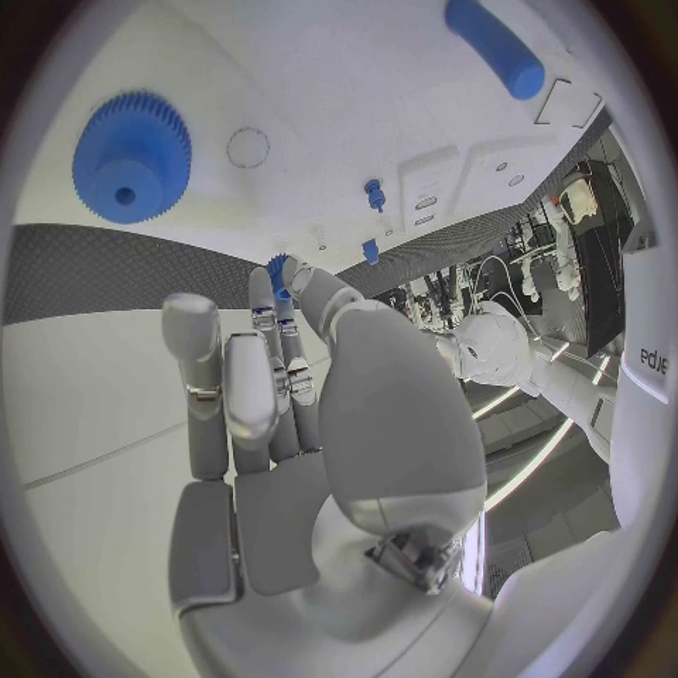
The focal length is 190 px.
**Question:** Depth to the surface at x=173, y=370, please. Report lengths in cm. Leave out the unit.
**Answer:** 71.5

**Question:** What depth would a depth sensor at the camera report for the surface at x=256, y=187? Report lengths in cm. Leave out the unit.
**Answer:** 10.9

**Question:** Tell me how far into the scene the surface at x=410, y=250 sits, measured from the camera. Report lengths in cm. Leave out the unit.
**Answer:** 33.1

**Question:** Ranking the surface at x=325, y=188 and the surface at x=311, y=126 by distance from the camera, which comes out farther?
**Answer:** surface at x=325, y=188

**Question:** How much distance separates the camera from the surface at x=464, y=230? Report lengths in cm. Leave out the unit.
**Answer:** 28.0

